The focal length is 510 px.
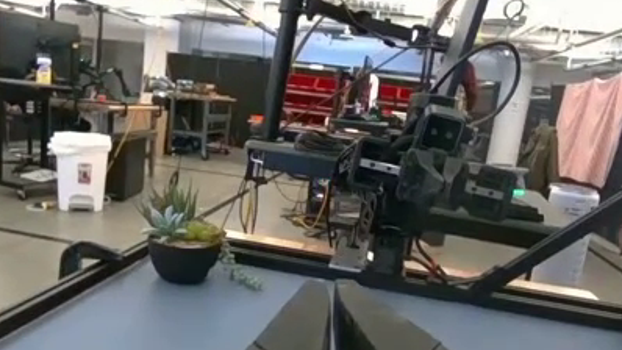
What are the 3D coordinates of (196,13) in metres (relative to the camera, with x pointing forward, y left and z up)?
(5.413, 1.221, 1.699)

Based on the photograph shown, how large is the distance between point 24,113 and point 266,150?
167.30 inches

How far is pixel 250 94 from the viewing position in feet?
18.816

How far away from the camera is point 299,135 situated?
51.01 inches

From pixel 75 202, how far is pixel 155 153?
164.6 cm

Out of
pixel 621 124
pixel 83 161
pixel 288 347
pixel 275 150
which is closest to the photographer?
pixel 288 347

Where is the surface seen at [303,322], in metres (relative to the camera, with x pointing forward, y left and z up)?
(0.081, 0.001, -0.024)

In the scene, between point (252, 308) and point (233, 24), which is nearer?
point (252, 308)

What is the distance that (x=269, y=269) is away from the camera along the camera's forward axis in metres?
0.769

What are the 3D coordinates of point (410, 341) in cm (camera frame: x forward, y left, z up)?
(7.5, -1.5, -2.5)

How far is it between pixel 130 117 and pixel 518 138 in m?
3.606

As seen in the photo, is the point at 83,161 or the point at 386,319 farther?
the point at 83,161

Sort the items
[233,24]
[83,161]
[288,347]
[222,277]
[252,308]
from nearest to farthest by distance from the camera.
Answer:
[288,347], [252,308], [222,277], [83,161], [233,24]

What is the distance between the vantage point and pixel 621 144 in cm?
458.2

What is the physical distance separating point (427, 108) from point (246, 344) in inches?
14.24

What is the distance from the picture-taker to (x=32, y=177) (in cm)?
434.0

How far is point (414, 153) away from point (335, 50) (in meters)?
4.399

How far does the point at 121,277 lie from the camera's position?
26.13 inches

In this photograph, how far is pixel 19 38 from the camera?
4.428m

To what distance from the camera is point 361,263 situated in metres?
0.786

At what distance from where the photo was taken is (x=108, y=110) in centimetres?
467.9

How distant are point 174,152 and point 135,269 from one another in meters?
5.372

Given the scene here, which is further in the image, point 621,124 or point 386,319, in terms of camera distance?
point 621,124
